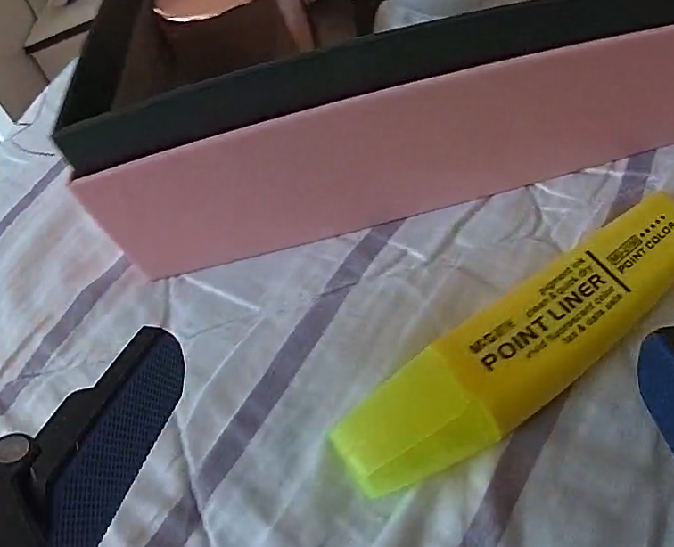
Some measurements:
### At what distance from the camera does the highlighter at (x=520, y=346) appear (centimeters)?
Roughly 11.0 centimetres from the viewpoint.

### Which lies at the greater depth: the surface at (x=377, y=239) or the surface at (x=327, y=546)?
I'd go with the surface at (x=377, y=239).

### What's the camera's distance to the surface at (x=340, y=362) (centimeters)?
Roughly 13.2 centimetres.

